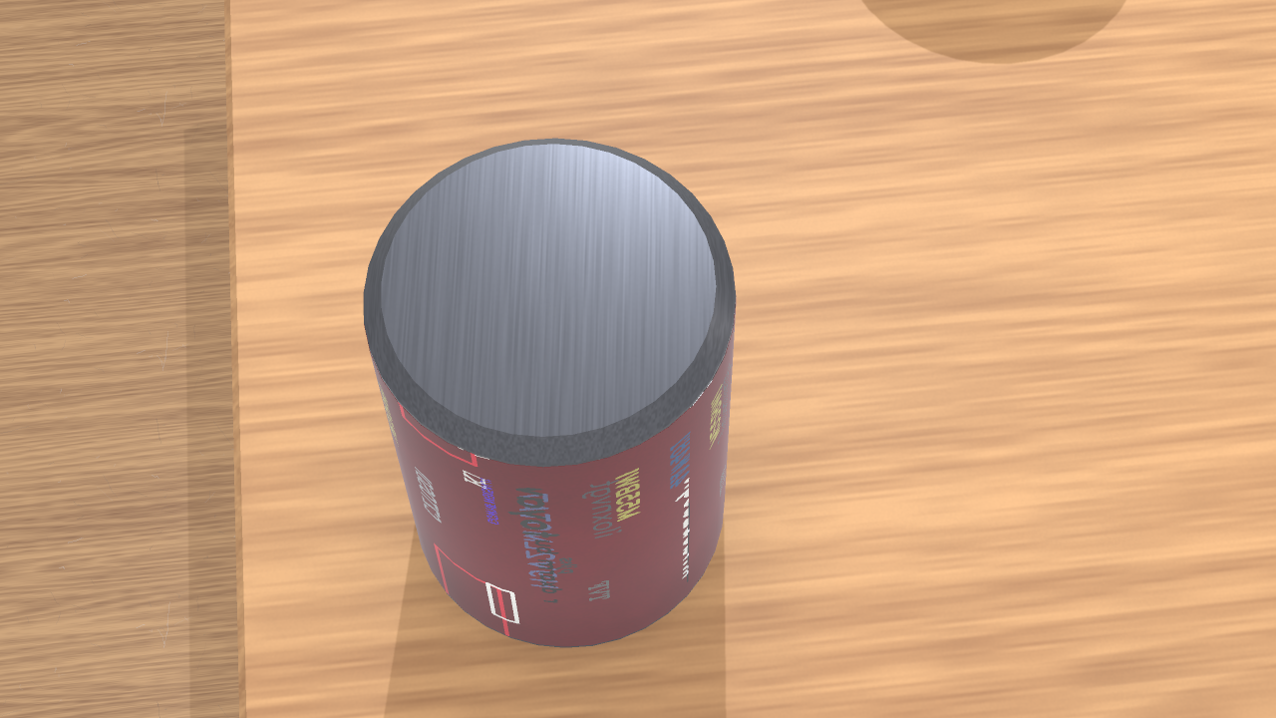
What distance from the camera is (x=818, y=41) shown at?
1.919 ft

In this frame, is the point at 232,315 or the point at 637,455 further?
the point at 232,315

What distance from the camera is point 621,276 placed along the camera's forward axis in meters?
0.42

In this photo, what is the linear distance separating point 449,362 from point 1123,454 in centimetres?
19.2

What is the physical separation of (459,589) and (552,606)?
0.03m

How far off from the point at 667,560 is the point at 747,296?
97 mm

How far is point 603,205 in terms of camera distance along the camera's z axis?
0.43 metres

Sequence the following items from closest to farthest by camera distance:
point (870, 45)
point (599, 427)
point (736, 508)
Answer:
point (599, 427) < point (736, 508) < point (870, 45)

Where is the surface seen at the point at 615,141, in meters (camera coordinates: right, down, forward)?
(-0.006, -0.058, 0.571)

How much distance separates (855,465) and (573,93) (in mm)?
130

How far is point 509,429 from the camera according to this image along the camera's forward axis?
0.41 meters

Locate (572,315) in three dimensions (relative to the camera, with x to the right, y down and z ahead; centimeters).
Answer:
(-1.3, -0.8, 42.2)

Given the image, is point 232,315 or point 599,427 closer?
point 599,427

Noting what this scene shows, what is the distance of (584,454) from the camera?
411 mm

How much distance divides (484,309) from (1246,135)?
246 millimetres

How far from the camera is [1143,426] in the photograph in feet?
1.74

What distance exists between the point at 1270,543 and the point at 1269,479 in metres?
0.02

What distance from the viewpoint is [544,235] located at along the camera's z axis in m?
0.43

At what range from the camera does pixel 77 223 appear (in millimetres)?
1451

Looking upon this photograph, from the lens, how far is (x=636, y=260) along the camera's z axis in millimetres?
427

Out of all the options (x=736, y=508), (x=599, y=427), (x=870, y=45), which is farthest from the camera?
(x=870, y=45)

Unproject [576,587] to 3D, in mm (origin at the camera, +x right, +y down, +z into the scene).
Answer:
(-13, 50, 468)

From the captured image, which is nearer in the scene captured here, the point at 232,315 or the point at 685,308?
the point at 685,308
